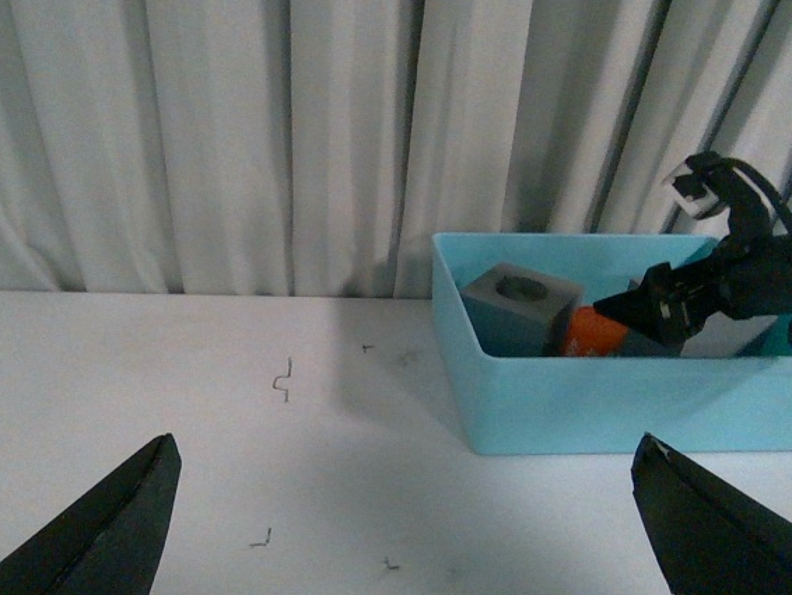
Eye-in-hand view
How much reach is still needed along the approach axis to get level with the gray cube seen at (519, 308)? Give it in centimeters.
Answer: It's 35.6 centimeters.
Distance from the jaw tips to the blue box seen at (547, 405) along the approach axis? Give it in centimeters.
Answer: Approx. 25.9 centimeters.
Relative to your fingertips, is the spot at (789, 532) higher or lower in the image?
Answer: The spot at (789, 532) is lower in the image.
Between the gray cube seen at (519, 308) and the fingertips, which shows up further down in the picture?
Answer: In the picture, the fingertips appear further down.
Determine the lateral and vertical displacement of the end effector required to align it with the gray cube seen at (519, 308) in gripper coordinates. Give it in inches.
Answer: It's 5.8 inches to the right and 6.6 inches down.
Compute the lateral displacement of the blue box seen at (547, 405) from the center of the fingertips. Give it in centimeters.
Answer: 14.7 centimeters to the right.
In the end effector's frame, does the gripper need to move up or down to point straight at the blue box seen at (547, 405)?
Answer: To aim directly at the blue box seen at (547, 405), the end effector must shift, in its own frame, down.
